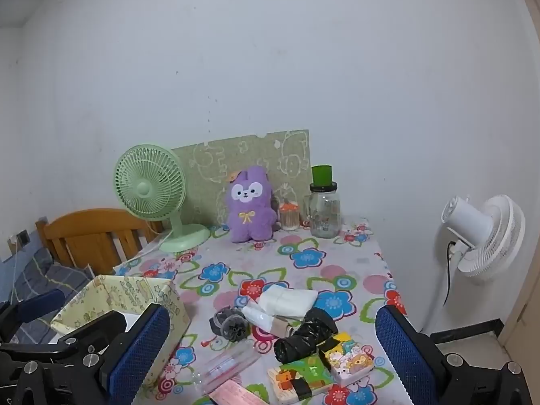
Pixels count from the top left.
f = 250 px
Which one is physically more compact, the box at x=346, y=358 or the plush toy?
The box
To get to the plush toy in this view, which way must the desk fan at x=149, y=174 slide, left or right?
Right
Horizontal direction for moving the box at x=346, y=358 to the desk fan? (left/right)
Left
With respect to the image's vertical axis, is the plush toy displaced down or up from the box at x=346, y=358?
Up
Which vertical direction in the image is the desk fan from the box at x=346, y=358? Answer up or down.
Up
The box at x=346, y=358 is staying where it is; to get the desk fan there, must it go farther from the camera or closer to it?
Closer
